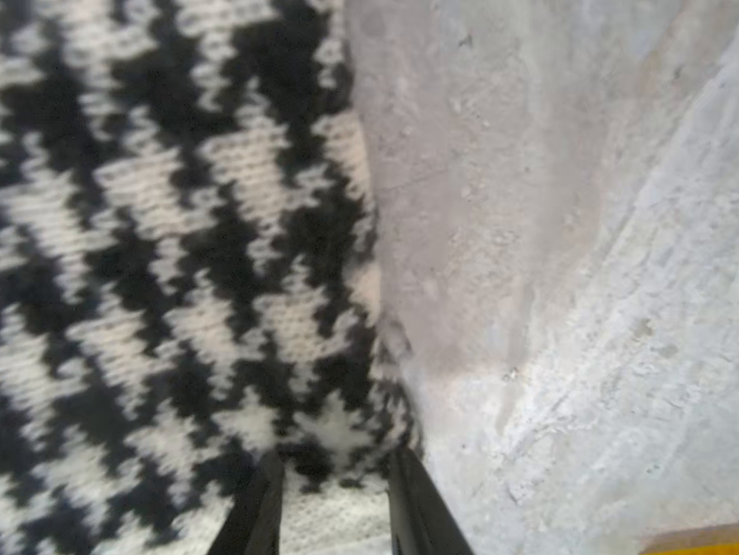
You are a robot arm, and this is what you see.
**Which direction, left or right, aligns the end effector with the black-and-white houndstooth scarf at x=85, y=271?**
left

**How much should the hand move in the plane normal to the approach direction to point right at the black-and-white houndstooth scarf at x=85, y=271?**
Left 5.5 cm; up 4.4 cm.

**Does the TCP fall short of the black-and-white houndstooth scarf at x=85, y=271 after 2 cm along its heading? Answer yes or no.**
No.

